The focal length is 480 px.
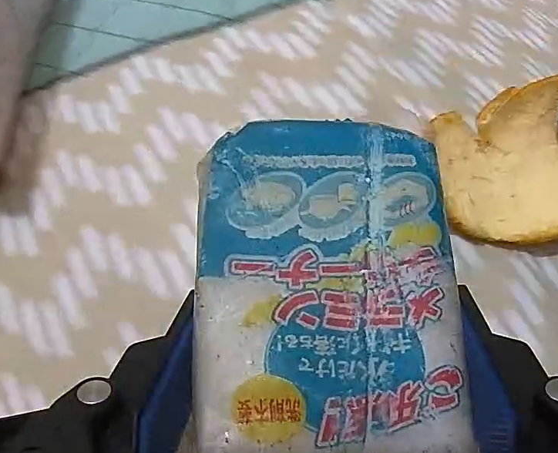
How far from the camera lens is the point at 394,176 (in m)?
0.11

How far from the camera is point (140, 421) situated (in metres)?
0.07

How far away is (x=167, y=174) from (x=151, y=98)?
0.120 ft

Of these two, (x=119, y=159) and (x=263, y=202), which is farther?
(x=119, y=159)

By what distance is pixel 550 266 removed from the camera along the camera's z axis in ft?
0.49

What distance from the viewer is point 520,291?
0.14 meters

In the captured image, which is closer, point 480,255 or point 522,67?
point 480,255

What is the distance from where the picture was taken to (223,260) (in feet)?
0.34

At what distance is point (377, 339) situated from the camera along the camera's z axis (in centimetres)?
9.5

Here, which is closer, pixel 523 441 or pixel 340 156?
pixel 523 441

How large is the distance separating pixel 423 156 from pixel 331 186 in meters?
0.03

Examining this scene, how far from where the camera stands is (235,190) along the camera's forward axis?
0.377ft

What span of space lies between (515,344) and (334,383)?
3.9 cm

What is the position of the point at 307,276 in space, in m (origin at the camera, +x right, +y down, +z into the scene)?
(0.006, 0.011, 0.102)

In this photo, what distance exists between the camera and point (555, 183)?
14.7 centimetres

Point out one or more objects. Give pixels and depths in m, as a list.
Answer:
- table (497,39): 0.206 m
- patterned tablecloth (50,286): 0.136 m

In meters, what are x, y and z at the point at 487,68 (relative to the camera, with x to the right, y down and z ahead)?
(0.095, -0.072, 0.194)

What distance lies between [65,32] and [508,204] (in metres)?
0.20
